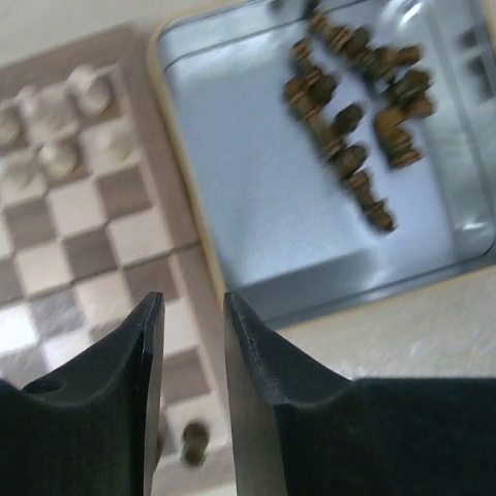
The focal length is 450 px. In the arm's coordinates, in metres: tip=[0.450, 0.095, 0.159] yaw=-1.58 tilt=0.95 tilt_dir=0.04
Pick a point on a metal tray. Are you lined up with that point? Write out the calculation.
Metal tray: pixel (298, 253)
Going straight down, the gripper lands at: (210, 291)
Error right in the picture ≈ 0.056 m
Error up in the picture ≈ 0.024 m
Picture right, in the arm's axes = (cos(yaw), sin(yaw)) = (cos(-1.58), sin(-1.58)) = (-0.009, -1.000)
Picture up, in the arm's axes = (-sin(yaw), cos(yaw)) = (1.000, -0.009)
Move = error right × picture right + error up × picture up = 0.056 × (-0.009, -1.000) + 0.024 × (1.000, -0.009) = (0.023, -0.056) m
Goal = tip + move = (0.450, 0.095) + (0.023, -0.056) = (0.473, 0.039) m
Length of the move = √(0.023² + (-0.056)²) = 0.061 m
Lined up (within 0.02 m)? 0.061 ≥ 0.02, so no
